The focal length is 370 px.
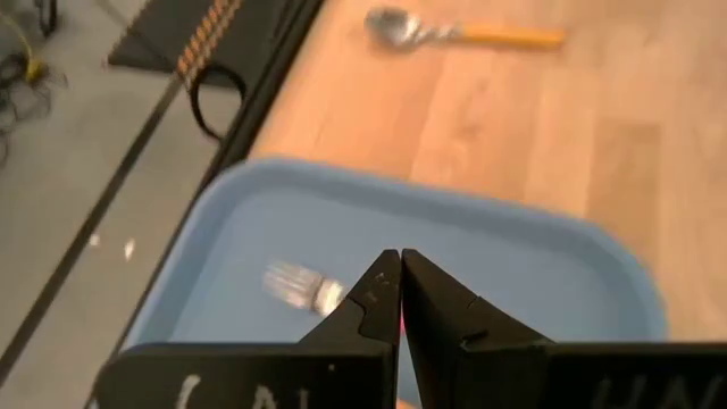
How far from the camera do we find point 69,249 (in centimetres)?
138.8

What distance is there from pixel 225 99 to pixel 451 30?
134.9cm

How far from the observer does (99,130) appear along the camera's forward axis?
1635 mm

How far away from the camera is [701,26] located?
0.331 meters

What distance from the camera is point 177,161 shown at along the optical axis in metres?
1.477

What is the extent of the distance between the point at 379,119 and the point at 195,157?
132.5cm

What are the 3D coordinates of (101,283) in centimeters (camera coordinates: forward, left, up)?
(130.1, 94.5, -26.9)

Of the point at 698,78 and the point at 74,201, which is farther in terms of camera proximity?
the point at 74,201

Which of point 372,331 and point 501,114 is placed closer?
point 372,331

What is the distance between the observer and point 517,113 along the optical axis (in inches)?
12.88

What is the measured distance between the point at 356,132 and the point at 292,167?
7.1cm

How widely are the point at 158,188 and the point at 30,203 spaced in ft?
1.958

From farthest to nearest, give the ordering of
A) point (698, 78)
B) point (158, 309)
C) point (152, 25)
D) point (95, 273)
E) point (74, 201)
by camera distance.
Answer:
point (152, 25), point (74, 201), point (95, 273), point (698, 78), point (158, 309)

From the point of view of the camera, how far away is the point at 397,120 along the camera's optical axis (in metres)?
0.344

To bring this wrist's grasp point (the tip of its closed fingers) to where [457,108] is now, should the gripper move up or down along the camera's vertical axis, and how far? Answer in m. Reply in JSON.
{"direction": "up", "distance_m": 0.111}

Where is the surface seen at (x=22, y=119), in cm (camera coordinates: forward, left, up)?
(175.6, 165.8, 42.5)

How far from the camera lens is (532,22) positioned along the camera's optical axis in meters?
0.367

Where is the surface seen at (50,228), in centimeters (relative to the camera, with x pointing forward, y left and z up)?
(144.7, 125.5, -8.2)

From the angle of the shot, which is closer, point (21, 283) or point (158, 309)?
point (158, 309)

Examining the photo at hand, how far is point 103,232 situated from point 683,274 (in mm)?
1672

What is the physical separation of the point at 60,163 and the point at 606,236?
2021mm

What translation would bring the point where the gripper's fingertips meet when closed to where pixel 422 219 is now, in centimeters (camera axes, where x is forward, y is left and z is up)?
(19.1, -3.5, 1.0)

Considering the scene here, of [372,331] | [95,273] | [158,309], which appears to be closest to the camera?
[372,331]

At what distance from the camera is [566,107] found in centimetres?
32.1

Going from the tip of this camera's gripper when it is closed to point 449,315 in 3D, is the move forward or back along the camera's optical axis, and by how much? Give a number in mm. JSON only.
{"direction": "back", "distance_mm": 43}

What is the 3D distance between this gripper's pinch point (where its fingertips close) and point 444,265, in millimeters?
181

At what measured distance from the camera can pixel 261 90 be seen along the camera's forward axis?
0.365m
